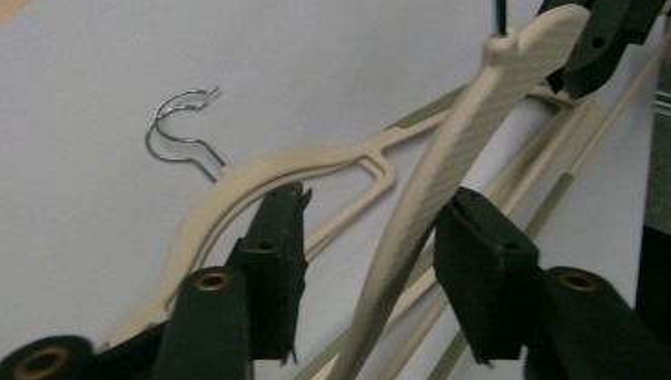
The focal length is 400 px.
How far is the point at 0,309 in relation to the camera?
0.21 m

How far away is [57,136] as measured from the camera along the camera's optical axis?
27.0 centimetres

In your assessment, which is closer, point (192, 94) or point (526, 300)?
point (526, 300)

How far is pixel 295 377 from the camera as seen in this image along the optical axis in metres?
0.19

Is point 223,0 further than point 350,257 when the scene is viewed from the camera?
Yes

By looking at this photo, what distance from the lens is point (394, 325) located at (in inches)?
7.99

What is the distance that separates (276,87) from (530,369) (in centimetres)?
25.4

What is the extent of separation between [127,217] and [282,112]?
4.70 inches

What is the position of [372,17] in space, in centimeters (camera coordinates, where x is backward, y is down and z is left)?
(-32.5, -14.1, -3.0)

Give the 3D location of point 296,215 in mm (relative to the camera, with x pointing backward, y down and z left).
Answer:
(-96, 6, 9)

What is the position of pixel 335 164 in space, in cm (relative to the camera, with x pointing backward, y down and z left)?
(-25.0, -1.6, 0.0)

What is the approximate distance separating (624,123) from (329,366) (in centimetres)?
24.3

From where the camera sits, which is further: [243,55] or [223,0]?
[223,0]

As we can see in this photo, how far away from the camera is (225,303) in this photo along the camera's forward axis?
68 mm

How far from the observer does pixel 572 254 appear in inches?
8.69

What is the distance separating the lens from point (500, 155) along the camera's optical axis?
10.02 inches

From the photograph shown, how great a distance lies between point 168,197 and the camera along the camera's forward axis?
244 millimetres

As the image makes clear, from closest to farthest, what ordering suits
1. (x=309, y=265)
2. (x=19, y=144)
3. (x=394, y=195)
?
(x=309, y=265) → (x=394, y=195) → (x=19, y=144)

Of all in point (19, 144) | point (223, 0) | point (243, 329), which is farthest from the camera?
point (223, 0)

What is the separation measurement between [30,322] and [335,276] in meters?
0.16

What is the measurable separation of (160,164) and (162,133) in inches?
0.98

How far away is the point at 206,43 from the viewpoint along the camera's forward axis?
0.31 m
